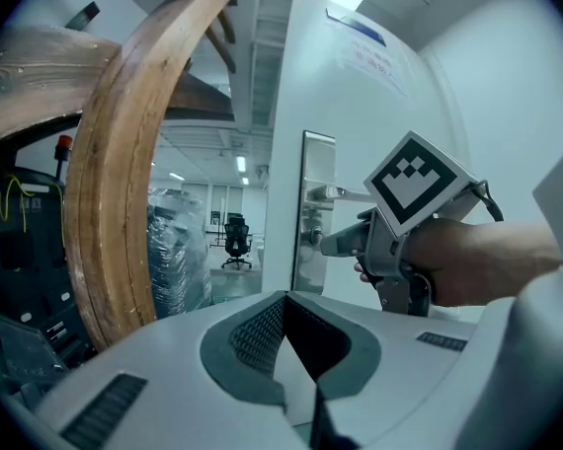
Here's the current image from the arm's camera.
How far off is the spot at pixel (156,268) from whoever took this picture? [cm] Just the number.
59.5

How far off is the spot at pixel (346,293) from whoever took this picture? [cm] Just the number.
30.2

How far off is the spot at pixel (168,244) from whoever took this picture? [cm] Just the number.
63.6

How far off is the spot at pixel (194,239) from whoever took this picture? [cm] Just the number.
83.7

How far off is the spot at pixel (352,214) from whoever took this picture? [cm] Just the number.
29.0

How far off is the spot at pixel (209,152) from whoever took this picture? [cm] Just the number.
283.4

